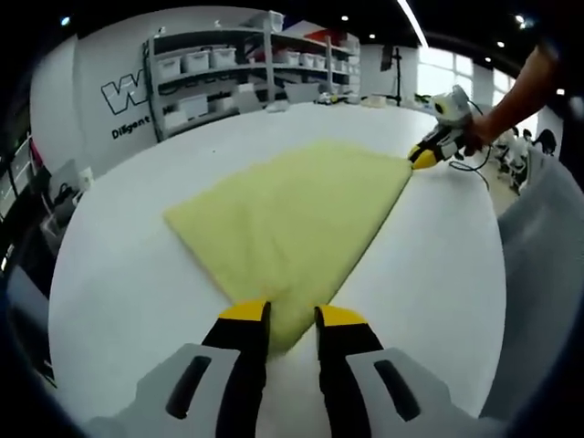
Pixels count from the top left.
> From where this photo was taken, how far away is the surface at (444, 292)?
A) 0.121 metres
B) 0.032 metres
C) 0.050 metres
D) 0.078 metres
A)
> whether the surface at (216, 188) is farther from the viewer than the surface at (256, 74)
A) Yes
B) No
B)
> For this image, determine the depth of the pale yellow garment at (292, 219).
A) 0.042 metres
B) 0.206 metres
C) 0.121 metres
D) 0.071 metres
B)
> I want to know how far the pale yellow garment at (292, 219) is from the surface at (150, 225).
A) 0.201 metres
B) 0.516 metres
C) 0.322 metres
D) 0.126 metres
A)
